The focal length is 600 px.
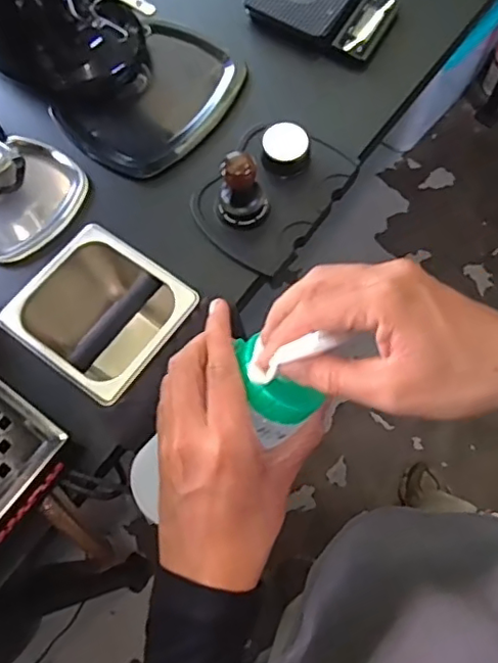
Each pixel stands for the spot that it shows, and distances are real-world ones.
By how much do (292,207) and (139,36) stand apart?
32.9 centimetres

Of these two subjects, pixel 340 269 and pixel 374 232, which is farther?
pixel 374 232

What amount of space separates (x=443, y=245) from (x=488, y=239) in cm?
13.7

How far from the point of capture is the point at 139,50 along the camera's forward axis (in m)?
0.810

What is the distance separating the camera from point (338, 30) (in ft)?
2.664

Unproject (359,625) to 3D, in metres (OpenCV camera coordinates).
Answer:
(0.075, 0.193, 0.407)

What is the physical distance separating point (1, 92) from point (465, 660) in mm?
863

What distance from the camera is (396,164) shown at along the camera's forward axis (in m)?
1.800

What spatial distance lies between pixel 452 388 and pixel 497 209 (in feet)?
5.392

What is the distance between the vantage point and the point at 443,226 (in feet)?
5.716

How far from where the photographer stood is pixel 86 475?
25.65 inches

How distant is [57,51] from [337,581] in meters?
0.712

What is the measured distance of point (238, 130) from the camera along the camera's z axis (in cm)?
83.2

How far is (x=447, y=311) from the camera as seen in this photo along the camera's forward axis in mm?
299

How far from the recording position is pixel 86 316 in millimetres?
802

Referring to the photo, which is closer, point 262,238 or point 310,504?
point 262,238

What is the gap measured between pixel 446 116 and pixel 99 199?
1.409 m

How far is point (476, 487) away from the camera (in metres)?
1.423

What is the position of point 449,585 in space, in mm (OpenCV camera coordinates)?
(122, 152, 364)

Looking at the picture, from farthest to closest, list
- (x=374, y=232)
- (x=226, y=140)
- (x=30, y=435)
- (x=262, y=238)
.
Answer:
1. (x=374, y=232)
2. (x=226, y=140)
3. (x=262, y=238)
4. (x=30, y=435)

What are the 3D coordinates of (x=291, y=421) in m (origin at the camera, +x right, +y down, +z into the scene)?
(0.027, 0.053, 0.364)

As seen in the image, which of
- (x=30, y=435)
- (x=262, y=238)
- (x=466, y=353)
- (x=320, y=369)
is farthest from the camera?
(x=262, y=238)
